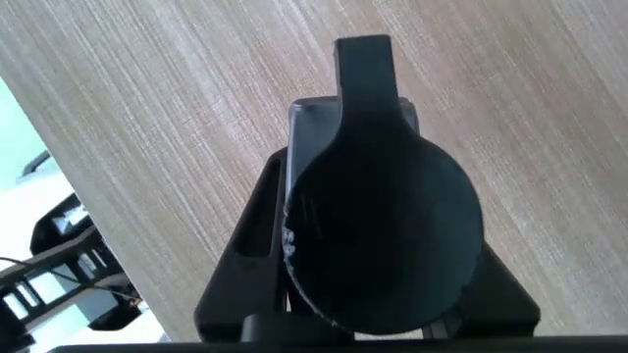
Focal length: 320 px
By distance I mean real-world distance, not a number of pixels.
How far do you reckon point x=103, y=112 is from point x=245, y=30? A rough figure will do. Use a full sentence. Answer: The segment joining point x=103, y=112 and point x=245, y=30 has a length of 12 cm.
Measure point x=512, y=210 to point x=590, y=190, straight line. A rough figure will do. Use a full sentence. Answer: Going straight from point x=512, y=210 to point x=590, y=190 covers 6 cm.
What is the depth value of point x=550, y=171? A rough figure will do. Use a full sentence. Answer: Relative to the camera, point x=550, y=171 sits at a depth of 23 cm.
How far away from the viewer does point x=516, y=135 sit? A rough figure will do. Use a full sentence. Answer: The estimated depth of point x=516, y=135 from the camera is 23 cm.
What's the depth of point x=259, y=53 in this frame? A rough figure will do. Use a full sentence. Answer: From the look of it, point x=259, y=53 is 23 cm from the camera.
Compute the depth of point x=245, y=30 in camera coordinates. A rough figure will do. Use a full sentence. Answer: Seen from the camera, point x=245, y=30 lies at a depth of 23 cm.
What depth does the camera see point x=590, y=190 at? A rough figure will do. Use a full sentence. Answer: Relative to the camera, point x=590, y=190 sits at a depth of 23 cm.
